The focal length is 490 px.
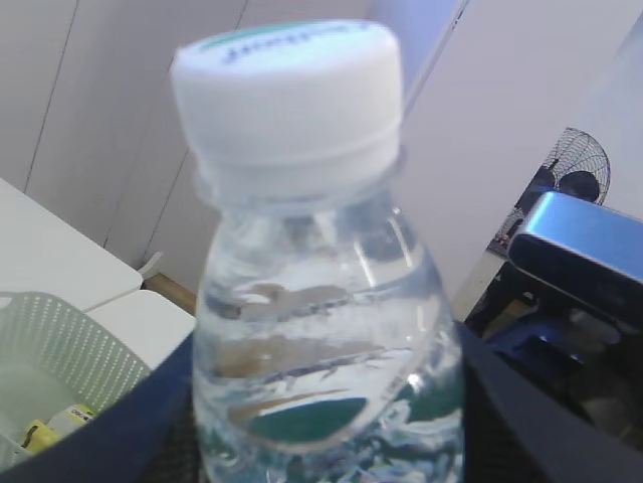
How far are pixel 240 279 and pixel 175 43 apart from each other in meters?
1.537

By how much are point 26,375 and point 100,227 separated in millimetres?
1170

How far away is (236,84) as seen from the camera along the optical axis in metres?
0.078

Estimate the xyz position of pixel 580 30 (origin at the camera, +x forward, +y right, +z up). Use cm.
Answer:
(131.2, 67.8, 51.0)

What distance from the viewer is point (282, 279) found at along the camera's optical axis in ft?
0.280

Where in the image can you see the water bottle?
(322, 303)

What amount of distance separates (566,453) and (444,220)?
1.489 meters

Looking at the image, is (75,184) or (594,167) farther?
(594,167)

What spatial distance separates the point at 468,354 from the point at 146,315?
717 millimetres

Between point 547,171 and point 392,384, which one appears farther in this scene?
point 547,171

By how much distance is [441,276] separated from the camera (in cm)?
156.6

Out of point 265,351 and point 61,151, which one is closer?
point 265,351

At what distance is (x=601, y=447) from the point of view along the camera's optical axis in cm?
6.9

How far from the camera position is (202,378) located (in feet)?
0.288

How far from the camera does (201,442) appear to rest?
0.087 metres

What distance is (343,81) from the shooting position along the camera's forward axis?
0.080 m

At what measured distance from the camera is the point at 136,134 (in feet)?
5.053

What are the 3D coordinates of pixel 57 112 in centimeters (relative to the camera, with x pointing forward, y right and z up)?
(124.0, -65.7, 27.9)
